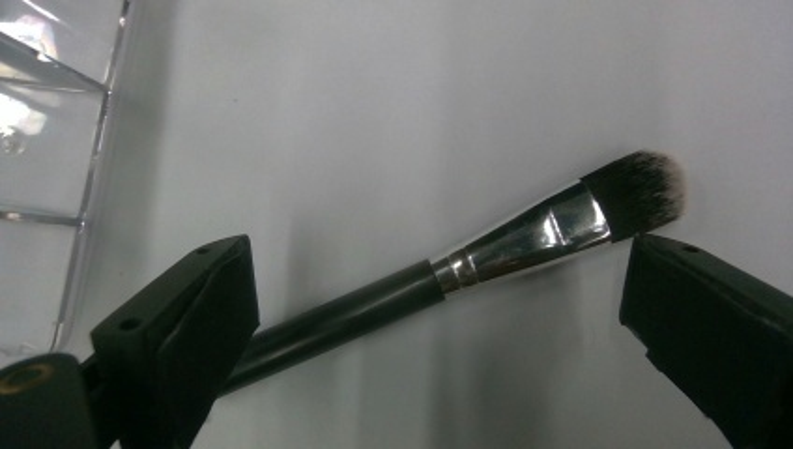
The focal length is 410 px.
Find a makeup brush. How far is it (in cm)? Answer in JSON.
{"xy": [623, 201], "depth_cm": 10.3}
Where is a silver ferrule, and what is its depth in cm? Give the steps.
Location: (560, 229)
Edge pixels: (434, 271), (601, 209)
Apparent size = sqrt((601 - 434)^2 + (271 - 209)^2) = 178 px
True size ≈ 4.5 cm
Depth = focal length * true size / apparent size = 410 * 4.5 / 178 = 10.4 cm
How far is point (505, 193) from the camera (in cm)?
11.4
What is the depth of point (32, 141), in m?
0.104
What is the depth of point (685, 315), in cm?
7.3
